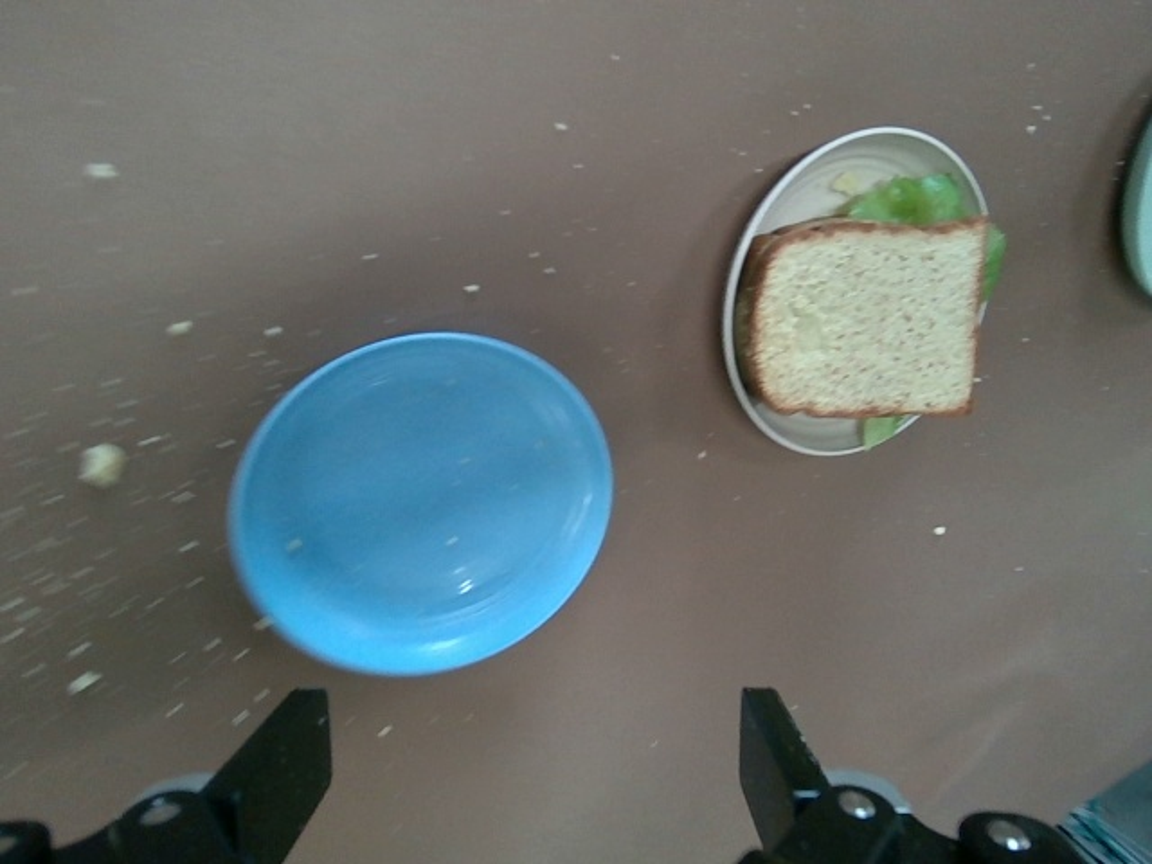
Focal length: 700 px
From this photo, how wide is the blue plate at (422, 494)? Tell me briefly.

Looks like 7.9 in.

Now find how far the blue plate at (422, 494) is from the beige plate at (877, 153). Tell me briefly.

Looks like 13.0 in.

